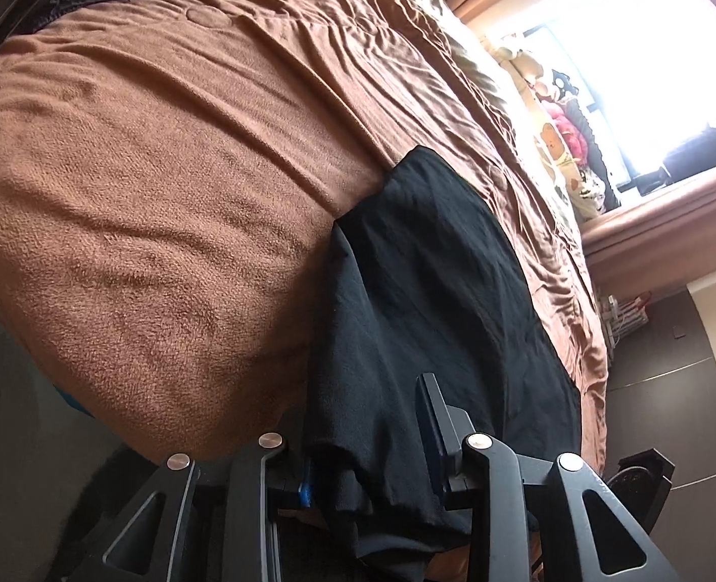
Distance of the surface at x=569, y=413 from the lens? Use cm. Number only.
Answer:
32.8
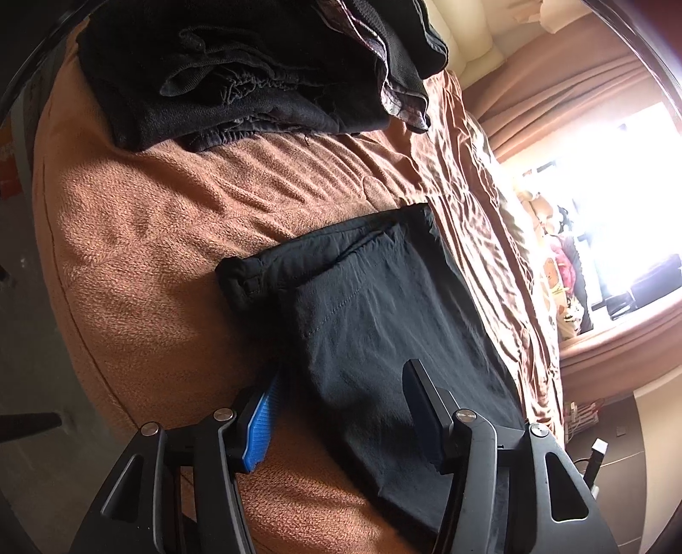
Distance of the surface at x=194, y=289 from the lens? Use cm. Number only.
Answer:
10.0
